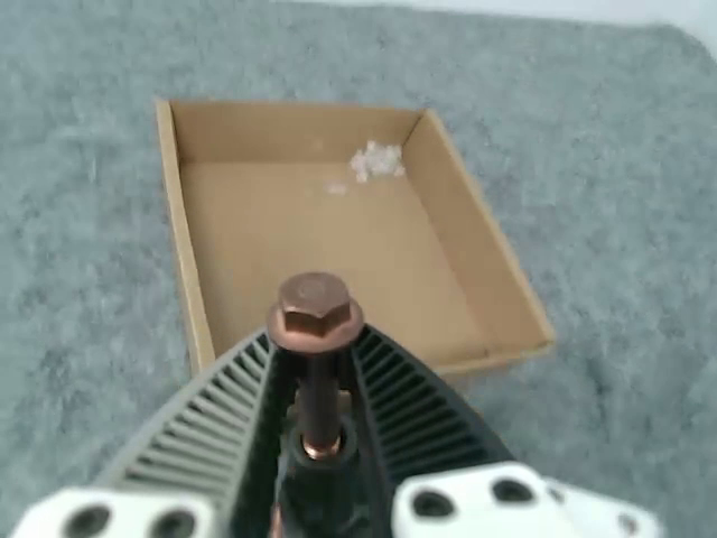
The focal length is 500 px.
Q: For the box seen at (185, 258) and the copper bolt seen at (316, 311), which is farther from the camera?
A: the box
Q: What depth would a depth sensor at the camera report for the surface at (362, 73)? Give it in m.
A: 0.370m
Q: How far away does the surface at (173, 222) sit from the point where this was shot? Give it in m.
A: 0.201m
